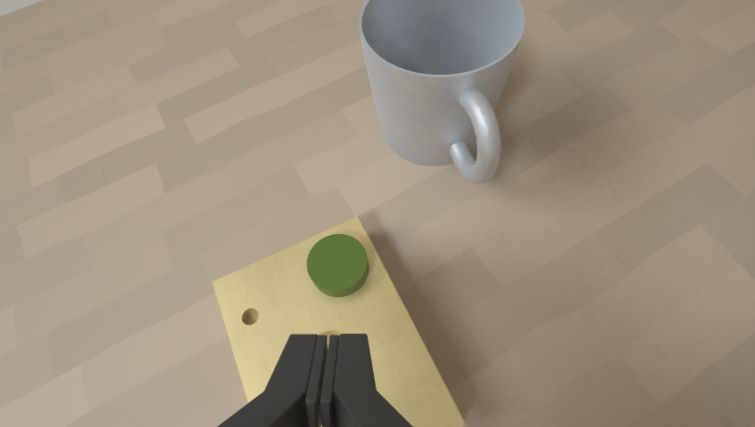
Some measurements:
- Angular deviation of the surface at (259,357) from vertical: 90 degrees
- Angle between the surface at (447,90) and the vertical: 3 degrees
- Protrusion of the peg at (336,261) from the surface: 0.9 cm
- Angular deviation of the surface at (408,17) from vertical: 5 degrees
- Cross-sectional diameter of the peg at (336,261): 2.7 cm
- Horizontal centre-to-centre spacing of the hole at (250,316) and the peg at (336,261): 4.5 cm
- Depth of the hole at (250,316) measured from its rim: 0.6 cm
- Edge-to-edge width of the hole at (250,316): 0.8 cm
